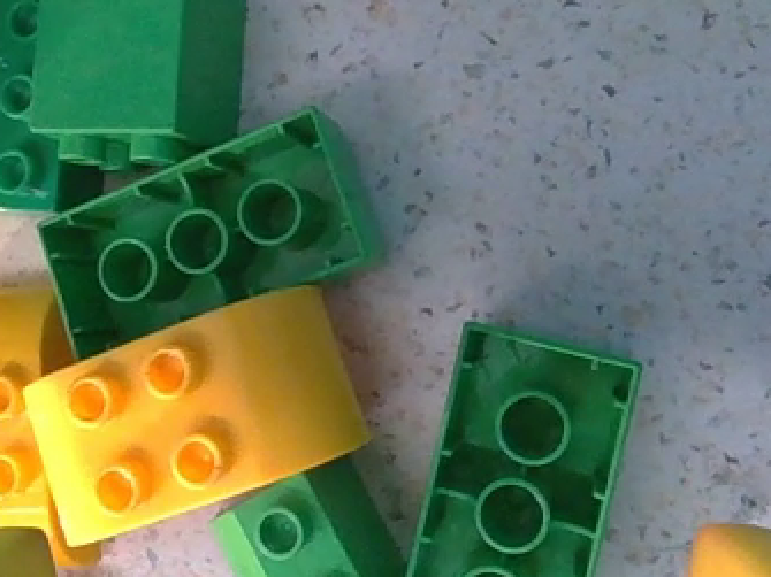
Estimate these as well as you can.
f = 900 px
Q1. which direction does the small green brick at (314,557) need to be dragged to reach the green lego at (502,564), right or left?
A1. right

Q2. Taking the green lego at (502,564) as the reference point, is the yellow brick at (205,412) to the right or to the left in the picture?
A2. left

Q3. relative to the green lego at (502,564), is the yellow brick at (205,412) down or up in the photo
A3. up

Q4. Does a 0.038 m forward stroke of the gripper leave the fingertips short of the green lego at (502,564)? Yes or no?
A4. yes

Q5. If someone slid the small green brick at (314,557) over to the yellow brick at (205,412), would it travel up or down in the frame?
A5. up

